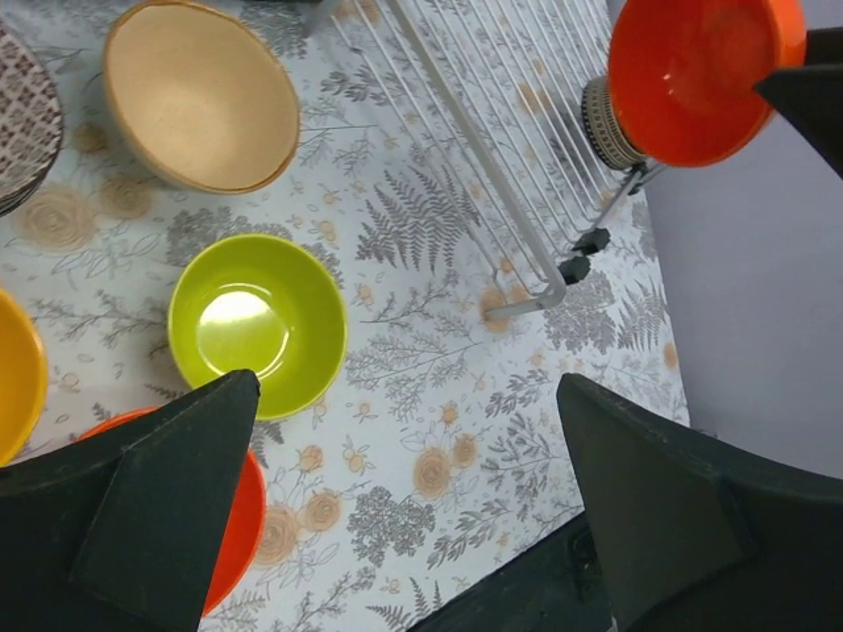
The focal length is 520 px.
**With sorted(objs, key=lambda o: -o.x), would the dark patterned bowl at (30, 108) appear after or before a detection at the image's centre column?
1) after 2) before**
1

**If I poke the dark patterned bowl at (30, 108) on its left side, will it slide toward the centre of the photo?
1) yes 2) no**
1

